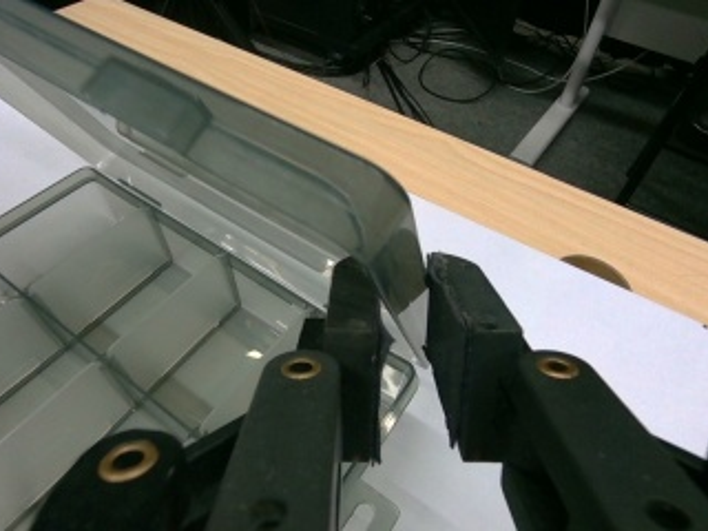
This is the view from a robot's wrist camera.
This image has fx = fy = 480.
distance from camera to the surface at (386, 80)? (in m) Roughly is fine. 1.58 meters
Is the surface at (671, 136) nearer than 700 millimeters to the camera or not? no
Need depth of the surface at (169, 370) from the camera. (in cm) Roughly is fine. 22 centimeters
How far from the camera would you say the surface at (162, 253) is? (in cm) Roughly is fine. 25 centimeters
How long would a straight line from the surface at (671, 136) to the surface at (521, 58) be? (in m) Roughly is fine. 0.98 meters
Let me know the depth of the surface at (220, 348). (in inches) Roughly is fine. 9 inches
